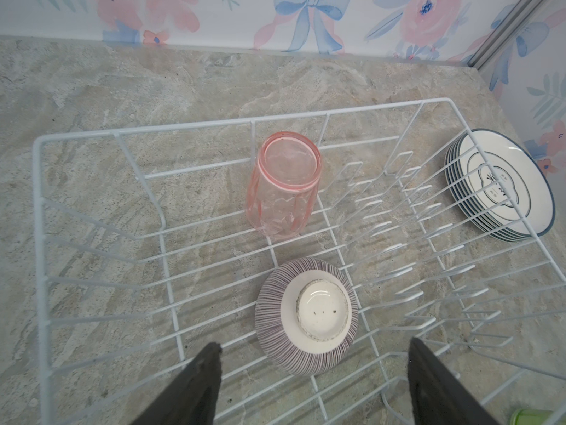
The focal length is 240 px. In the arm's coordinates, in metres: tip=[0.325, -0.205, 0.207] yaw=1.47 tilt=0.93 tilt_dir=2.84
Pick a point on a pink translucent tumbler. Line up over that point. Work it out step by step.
Pink translucent tumbler: pixel (287, 169)
Where the gripper would land: (268, 346)
Offset right in the image ≈ 0.003 m
Offset up in the image ≈ 0.140 m
Image right, in the arm's axes = (cos(yaw), sin(yaw)) = (cos(1.47), sin(1.47)) = (0.101, 0.995)
Image up, in the arm's axes = (-sin(yaw), cos(yaw)) = (-0.995, 0.101)
Move = offset right × image right + offset up × image up = 0.003 × (0.101, 0.995) + 0.140 × (-0.995, 0.101) = (-0.139, 0.017) m
New position = tip + move = (0.325, -0.205) + (-0.139, 0.017) = (0.186, -0.188) m
Distance to move = √((-0.139)² + 0.017²) = 0.140 m
Already lined up (within 0.02 m)? 0.140 ≥ 0.02, so no
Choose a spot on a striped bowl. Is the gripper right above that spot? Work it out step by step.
Striped bowl: pixel (306, 304)
Where the gripper would land: (268, 346)
Offset right in the image ≈ 0.029 m
Offset up in the image ≈ 0.031 m
Image right, in the arm's axes = (cos(yaw), sin(yaw)) = (cos(1.47), sin(1.47)) = (0.101, 0.995)
Image up, in the arm's axes = (-sin(yaw), cos(yaw)) = (-0.995, 0.101)
Move = offset right × image right + offset up × image up = 0.029 × (0.101, 0.995) + 0.031 × (-0.995, 0.101) = (-0.028, 0.032) m
New position = tip + move = (0.325, -0.205) + (-0.028, 0.032) = (0.297, -0.173) m
Distance to move = √((-0.028)² + 0.032²) = 0.043 m
Lined up (within 0.02 m)? 0.043 ≥ 0.02, so no
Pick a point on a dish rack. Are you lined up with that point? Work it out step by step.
Dish rack: pixel (150, 248)
Where the gripper would land: (268, 346)
Offset right in the image ≈ -0.133 m
Offset up in the image ≈ 0.093 m
Image right, in the arm's axes = (cos(yaw), sin(yaw)) = (cos(1.47), sin(1.47)) = (0.101, 0.995)
Image up, in the arm's axes = (-sin(yaw), cos(yaw)) = (-0.995, 0.101)
Move = offset right × image right + offset up × image up = -0.133 × (0.101, 0.995) + 0.093 × (-0.995, 0.101) = (-0.106, -0.123) m
New position = tip + move = (0.325, -0.205) + (-0.106, -0.123) = (0.219, -0.328) m
Distance to move = √((-0.106)² + (-0.123)²) = 0.162 m
Lined up (within 0.02 m)? 0.162 ≥ 0.02, so no
